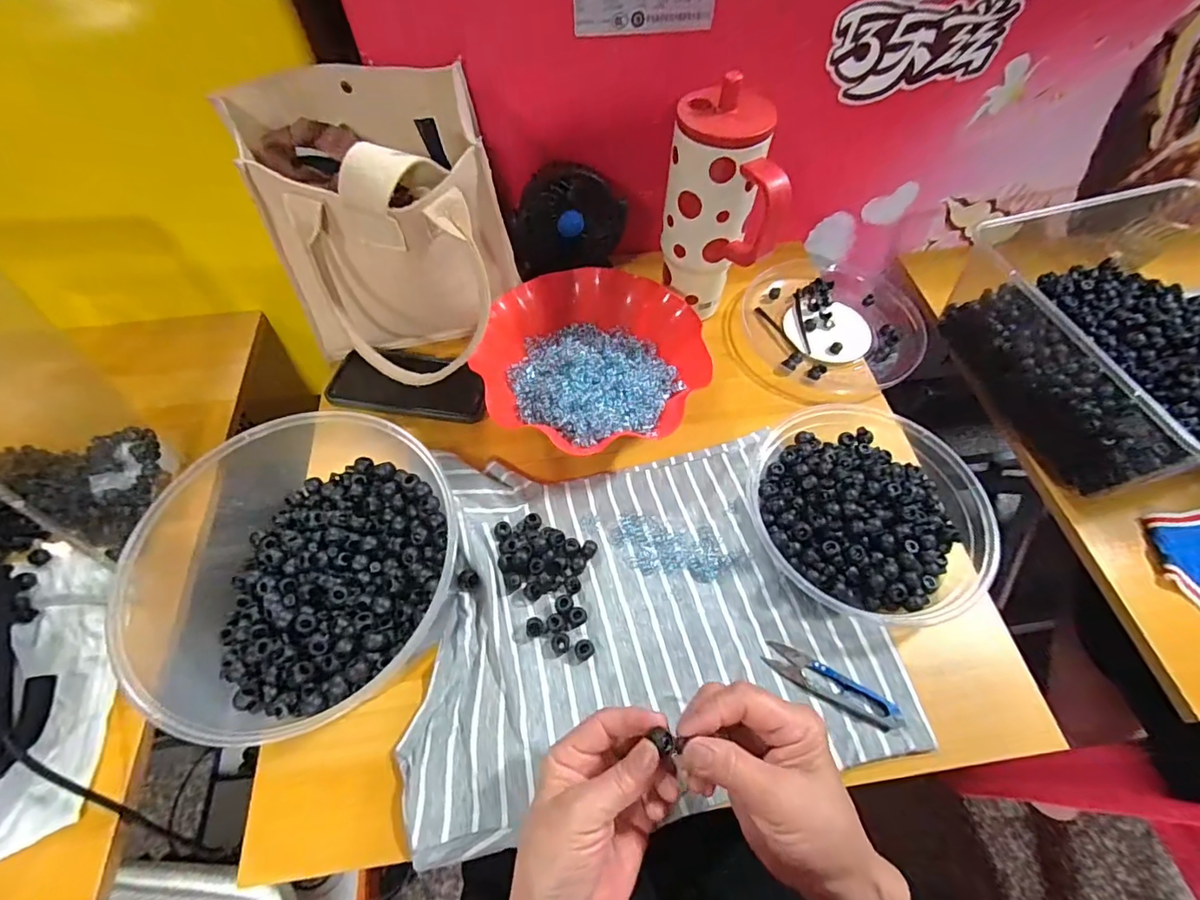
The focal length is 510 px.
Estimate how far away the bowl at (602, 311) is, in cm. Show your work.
Edges: (468, 362), (712, 362)
True size ≈ 24.9 cm
Apparent size = 712 − 468 = 244 px
Distance = focal length × true size / apparent size = 510 × 24.9 / 244 = 52.0 cm
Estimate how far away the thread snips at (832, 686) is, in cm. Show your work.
Edges: (766, 645), (903, 722)
True size ≈ 12.1 cm
Apparent size = √((903 − 766)² + (722 − 645)²) = 157 px
Distance = focal length × true size / apparent size = 510 × 12.1 / 157 = 39.3 cm
